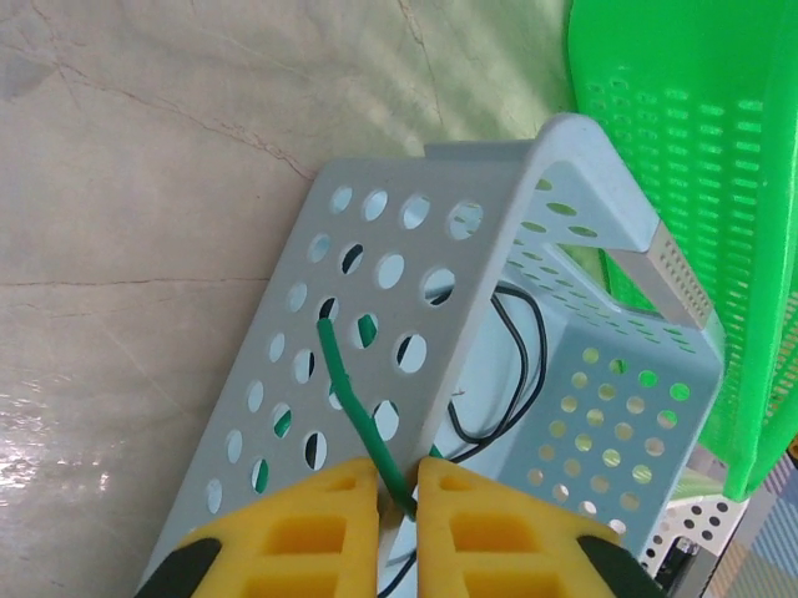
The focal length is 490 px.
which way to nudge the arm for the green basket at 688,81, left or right right
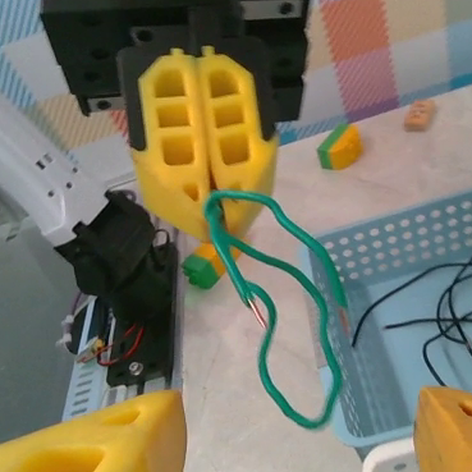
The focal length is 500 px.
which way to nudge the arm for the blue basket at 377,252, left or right right
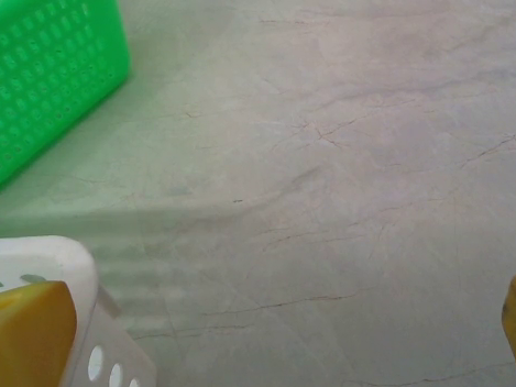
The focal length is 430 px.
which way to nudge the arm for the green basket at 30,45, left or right left
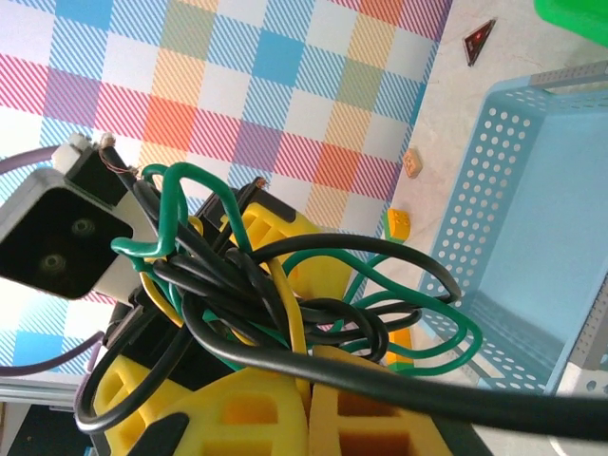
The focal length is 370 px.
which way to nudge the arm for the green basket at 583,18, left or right right
